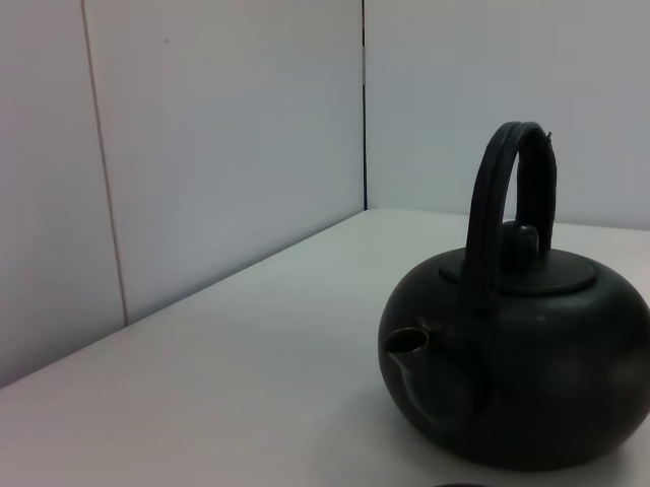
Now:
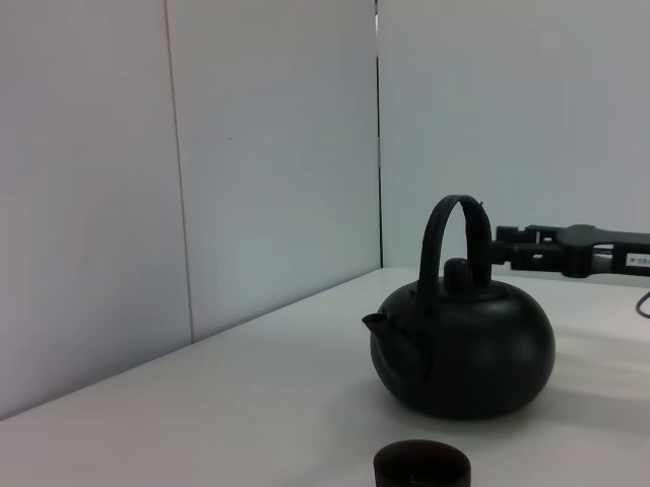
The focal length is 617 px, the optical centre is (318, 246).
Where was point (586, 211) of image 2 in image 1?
[622, 141]
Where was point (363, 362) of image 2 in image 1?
[358, 355]
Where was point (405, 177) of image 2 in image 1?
[396, 98]
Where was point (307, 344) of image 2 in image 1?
[280, 325]
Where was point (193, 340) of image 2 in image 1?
[126, 320]
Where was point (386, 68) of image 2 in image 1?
out of view
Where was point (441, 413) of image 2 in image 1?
[492, 461]
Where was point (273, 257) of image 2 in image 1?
[233, 203]
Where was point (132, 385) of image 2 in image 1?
[32, 398]
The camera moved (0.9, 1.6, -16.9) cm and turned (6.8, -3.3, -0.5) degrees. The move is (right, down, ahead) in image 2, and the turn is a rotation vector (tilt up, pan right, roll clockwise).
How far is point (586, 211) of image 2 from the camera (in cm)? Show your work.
Same point in image 1: (622, 141)
Lens distortion: small
With the camera's turn undone = (622, 141) rotated by (-6.8, 3.3, 0.5) degrees = (664, 216)
Parallax in x = 664 − 586 = 78 px
Pixels from centre = 664 − 318 = 346 px
Depth = (focal length × move right − pixels from centre × move ahead) / parallax = (617 × 0.9 − 346 × (-16.9)) / 78 = (555.3 − (-5847.4)) / 78 = 6402.7 / 78 = 82.1 cm
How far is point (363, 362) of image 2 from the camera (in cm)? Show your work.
Same point in image 1: (358, 355)
Lens distortion: small
With the camera's turn undone = (358, 355) rotated by (-6.8, 3.3, 0.5) degrees = (394, 434)
Parallax in y = 434 − 362 = 72 px
Pixels from centre = 434 − 246 = 188 px
Depth = (focal length × move down − pixels from centre × move ahead) / parallax = (617 × 1.6 − 188 × (-16.9)) / 72 = (987.2 − (-3177.2)) / 72 = 4164.4 / 72 = 57.8 cm
